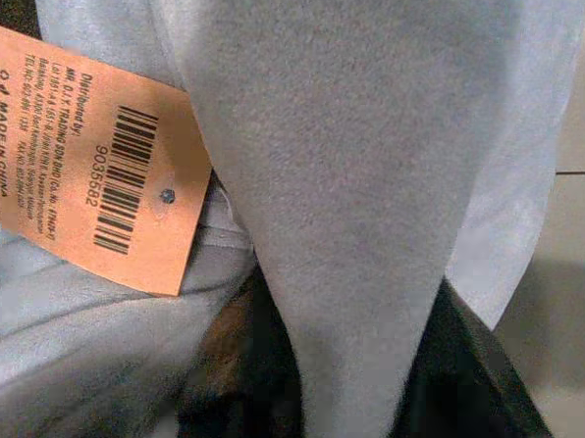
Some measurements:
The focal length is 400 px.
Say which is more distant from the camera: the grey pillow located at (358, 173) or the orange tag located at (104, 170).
That would be the orange tag.

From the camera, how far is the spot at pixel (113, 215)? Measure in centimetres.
8.6 cm from the camera.

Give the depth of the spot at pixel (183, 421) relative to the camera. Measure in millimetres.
Roughly 58 mm from the viewpoint.

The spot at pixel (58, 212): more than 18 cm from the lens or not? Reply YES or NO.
NO

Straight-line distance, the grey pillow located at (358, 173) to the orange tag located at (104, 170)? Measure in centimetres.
Approximately 5.7 cm.

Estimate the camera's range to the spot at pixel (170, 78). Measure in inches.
Somewhere near 3.2 in.

